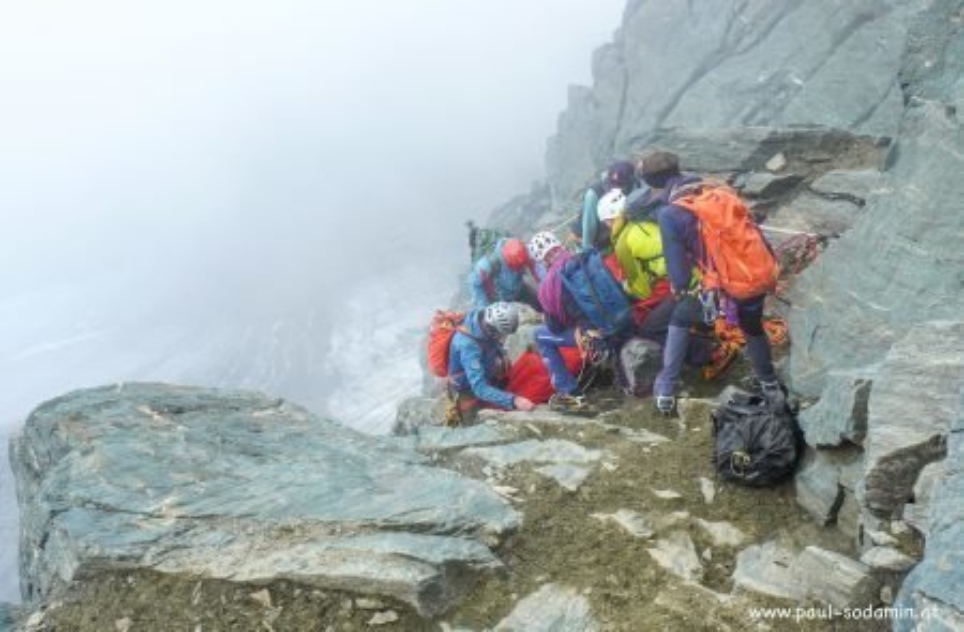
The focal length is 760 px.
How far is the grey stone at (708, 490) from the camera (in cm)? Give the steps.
Endpoints: (704, 476), (710, 504)
True span ≈ 32.0 cm
Span in pixels = √((710 - 704)² + (504 - 476)²) = 29 px
Depth = focal length × true span / span in pixels = 760 × 32.0 / 29 = 838.6 cm
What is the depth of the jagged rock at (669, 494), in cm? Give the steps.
Endpoints: (653, 494), (681, 494)
True span ≈ 31.8 cm
Span in pixels = 681 - 653 = 28 px
Depth = focal length × true span / span in pixels = 760 × 31.8 / 28 = 863.1 cm
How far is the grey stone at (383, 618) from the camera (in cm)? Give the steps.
Endpoints: (367, 621), (399, 616)
True span ≈ 30.3 cm
Span in pixels = √((399 - 367)² + (621 - 616)²) = 32 px
Depth = focal length × true span / span in pixels = 760 × 30.3 / 32 = 719.6 cm
